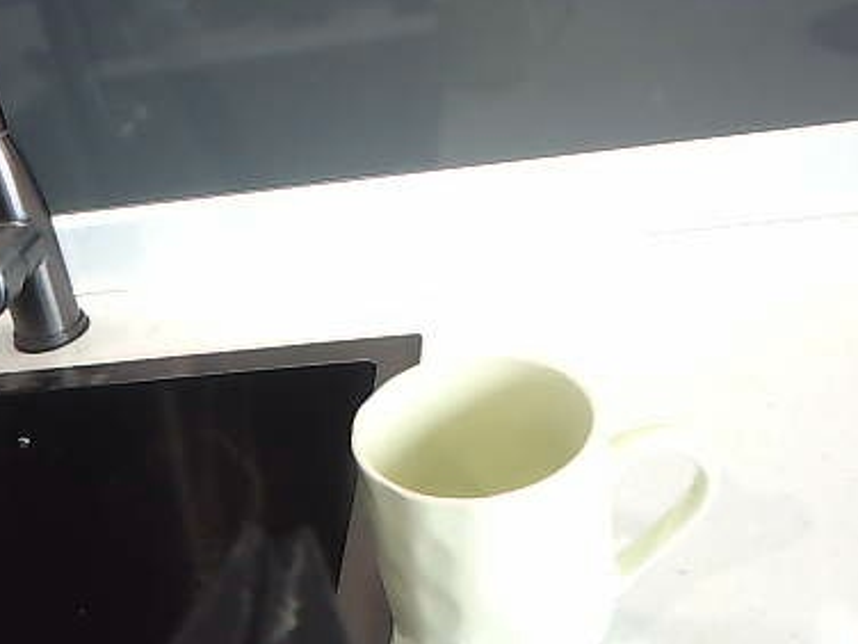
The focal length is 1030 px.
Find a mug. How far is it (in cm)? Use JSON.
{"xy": [503, 551], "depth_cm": 34.1}
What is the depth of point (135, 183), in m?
0.726
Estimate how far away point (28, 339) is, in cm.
67.7
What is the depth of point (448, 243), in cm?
69.6
